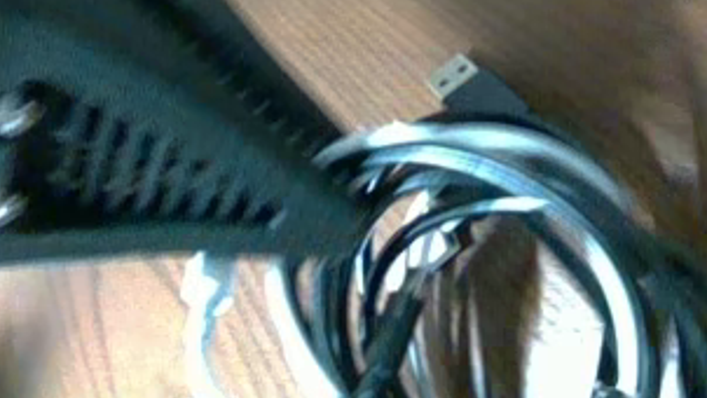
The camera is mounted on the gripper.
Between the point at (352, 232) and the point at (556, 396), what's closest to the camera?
the point at (352, 232)

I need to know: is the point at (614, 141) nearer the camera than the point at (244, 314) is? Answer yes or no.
yes

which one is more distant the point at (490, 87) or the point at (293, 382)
the point at (293, 382)

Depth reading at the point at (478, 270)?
187 mm

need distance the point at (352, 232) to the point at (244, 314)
132 mm

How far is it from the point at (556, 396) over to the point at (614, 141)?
58 mm

